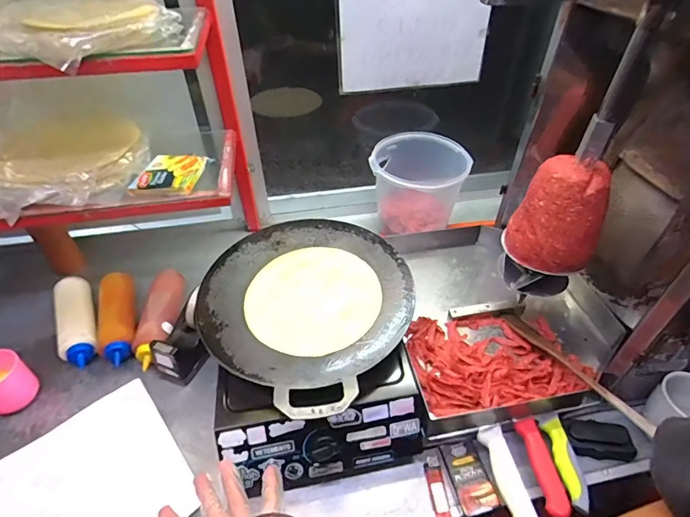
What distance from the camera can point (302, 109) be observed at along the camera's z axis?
1.127m

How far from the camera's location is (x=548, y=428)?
0.595 meters

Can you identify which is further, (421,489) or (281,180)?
(281,180)

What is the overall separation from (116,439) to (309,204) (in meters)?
0.627

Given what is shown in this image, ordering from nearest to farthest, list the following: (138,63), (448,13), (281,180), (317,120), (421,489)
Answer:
(138,63)
(421,489)
(448,13)
(317,120)
(281,180)

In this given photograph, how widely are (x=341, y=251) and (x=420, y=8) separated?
476mm

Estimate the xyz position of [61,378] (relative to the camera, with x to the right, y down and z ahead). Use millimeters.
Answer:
(-484, 204, 731)

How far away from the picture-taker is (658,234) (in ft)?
1.867

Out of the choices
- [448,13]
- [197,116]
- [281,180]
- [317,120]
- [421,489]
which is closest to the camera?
[421,489]

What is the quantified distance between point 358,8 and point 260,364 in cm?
63.5

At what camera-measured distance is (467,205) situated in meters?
1.037

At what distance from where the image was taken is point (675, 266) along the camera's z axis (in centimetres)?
55.8

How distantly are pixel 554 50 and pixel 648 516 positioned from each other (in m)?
0.626

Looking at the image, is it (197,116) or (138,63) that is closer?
(138,63)

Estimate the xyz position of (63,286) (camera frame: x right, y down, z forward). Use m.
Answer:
(-0.531, 0.052, 0.798)

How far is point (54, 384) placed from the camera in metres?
0.724

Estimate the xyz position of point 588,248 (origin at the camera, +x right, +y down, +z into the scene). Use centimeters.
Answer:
(34.5, -1.5, 56.2)

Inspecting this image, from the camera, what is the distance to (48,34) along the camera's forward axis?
45.6 centimetres

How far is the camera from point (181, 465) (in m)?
0.621

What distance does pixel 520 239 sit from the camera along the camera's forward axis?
1.981ft

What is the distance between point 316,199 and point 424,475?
2.239 ft

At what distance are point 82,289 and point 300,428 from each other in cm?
53.8
